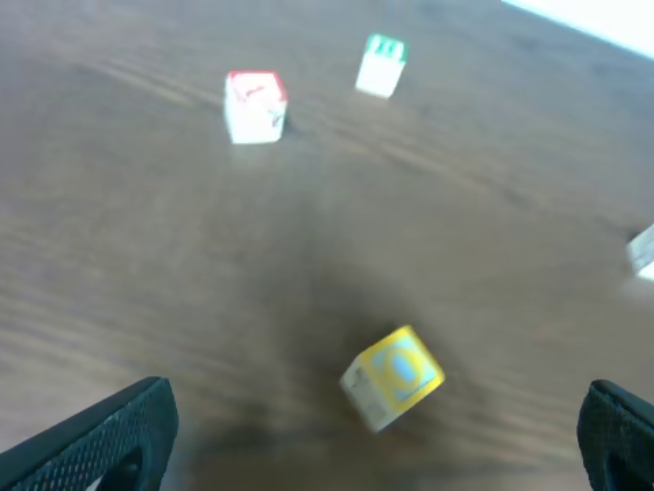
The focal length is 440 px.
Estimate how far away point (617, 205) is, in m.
0.362
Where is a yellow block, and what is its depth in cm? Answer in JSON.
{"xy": [391, 378], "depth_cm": 18.9}
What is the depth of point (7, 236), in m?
0.205
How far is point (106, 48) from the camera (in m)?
0.293
